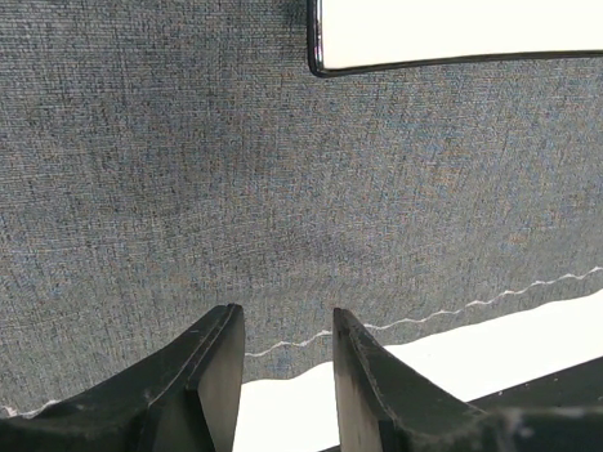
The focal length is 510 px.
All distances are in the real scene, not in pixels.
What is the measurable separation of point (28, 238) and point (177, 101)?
0.216 ft

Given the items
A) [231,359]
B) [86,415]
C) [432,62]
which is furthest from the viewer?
[432,62]

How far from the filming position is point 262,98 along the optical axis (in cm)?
16.7

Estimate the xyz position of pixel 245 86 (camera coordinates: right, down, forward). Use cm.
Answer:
(-1.8, -4.4, 16.3)

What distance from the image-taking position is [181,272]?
0.631 ft

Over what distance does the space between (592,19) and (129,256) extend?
183mm

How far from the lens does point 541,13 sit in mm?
170

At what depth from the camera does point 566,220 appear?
0.868 feet

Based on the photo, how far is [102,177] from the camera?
16.2cm

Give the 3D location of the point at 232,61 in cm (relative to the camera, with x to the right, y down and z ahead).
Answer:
(-2.1, -5.0, 15.6)

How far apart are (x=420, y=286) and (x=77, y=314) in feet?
0.514

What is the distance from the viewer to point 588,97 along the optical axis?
0.221 metres

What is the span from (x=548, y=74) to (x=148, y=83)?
0.155 metres

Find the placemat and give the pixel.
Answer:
(142, 139)

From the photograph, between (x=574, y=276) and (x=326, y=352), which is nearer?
(x=326, y=352)

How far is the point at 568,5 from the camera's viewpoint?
0.173 metres

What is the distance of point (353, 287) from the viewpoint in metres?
0.232

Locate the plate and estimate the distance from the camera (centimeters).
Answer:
[503,4], 16.3 centimeters

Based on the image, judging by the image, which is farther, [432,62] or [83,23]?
[432,62]
